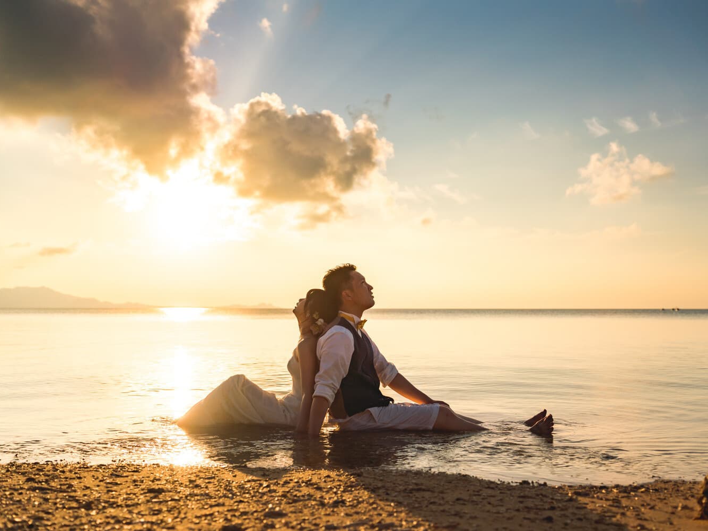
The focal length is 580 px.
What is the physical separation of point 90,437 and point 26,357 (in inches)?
661

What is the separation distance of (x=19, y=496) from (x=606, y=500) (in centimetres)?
547

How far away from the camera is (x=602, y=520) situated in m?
4.73

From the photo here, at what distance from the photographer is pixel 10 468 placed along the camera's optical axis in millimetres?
6841

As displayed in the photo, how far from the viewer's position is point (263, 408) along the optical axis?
31.7ft

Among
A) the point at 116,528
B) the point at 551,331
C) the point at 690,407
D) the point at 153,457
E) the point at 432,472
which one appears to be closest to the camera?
the point at 116,528

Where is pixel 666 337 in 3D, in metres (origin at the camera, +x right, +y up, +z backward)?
(20.68, -4.75, -37.80)

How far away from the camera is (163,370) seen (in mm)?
19069

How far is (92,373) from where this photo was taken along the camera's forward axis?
18.2 m

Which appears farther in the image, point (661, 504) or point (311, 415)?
point (311, 415)

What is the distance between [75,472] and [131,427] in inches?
125

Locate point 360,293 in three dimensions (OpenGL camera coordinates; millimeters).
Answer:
(92, -399, -8149)

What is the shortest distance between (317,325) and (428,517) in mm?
3999

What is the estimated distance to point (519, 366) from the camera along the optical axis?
787 inches

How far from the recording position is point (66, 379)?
16522mm

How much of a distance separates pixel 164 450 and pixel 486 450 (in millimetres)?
4414

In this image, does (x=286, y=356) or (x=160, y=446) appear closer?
(x=160, y=446)

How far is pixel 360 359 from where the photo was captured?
8.40 meters

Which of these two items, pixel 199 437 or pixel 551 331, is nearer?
pixel 199 437

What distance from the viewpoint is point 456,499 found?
17.4 feet

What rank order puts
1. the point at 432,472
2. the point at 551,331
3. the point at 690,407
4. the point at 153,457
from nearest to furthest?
1. the point at 432,472
2. the point at 153,457
3. the point at 690,407
4. the point at 551,331

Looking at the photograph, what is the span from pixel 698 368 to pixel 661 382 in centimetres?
436

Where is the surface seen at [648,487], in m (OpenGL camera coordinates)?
(3.01, -2.26, -5.83)
